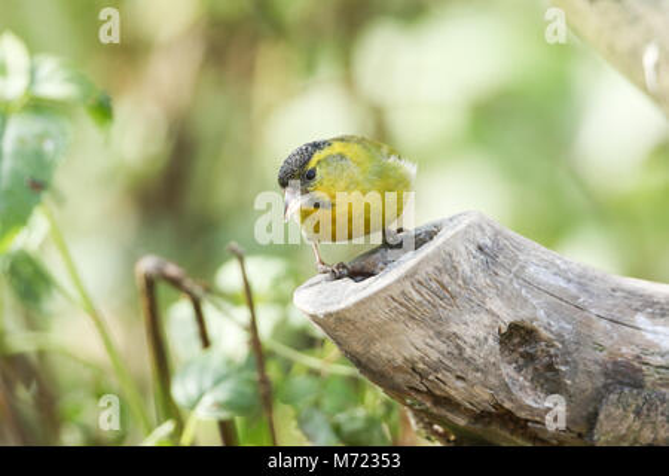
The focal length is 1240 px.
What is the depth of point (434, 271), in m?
0.412
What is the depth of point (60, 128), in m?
0.475
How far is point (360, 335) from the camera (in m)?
0.416
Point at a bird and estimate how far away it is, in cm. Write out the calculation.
Pixel: (345, 191)
Endpoints: (284, 206), (415, 174)
Span in pixels = sqrt((415 - 284)**2 + (206 - 174)**2) = 135 px
True span ~ 5.4 cm
Distance = focal length * true span / span in pixels = 1240 * 5.4 / 135 = 49.6 cm
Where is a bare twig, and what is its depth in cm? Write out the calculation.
Pixel: (256, 344)
Endpoints: (235, 243), (275, 445)
Span in pixels = sqrt((275 - 235)**2 + (445 - 243)**2) = 206 px
True span ~ 7.9 cm
Distance = focal length * true span / span in pixels = 1240 * 7.9 / 206 = 47.6 cm
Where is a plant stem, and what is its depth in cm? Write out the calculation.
Pixel: (98, 326)
Endpoints: (42, 204), (149, 430)
Span in pixels = sqrt((149 - 42)**2 + (430 - 204)**2) = 250 px
True span ~ 10.3 cm
Distance = focal length * true span / span in pixels = 1240 * 10.3 / 250 = 51.1 cm
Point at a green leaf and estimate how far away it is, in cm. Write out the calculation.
Pixel: (216, 387)
Endpoints: (173, 381), (257, 393)
Span in pixels = sqrt((257 - 173)**2 + (393 - 381)**2) = 85 px
True span ~ 3.3 cm
Distance = focal length * true span / span in pixels = 1240 * 3.3 / 85 = 48.1 cm
